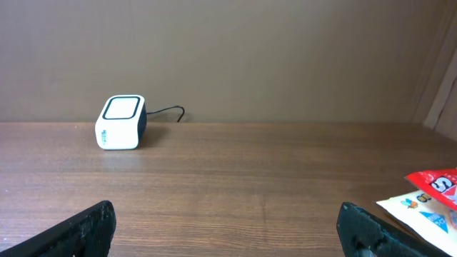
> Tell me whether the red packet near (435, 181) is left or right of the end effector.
right
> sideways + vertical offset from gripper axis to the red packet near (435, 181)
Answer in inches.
right: 10.1in, then down: 4.2in
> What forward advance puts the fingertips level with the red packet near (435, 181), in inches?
6.3in
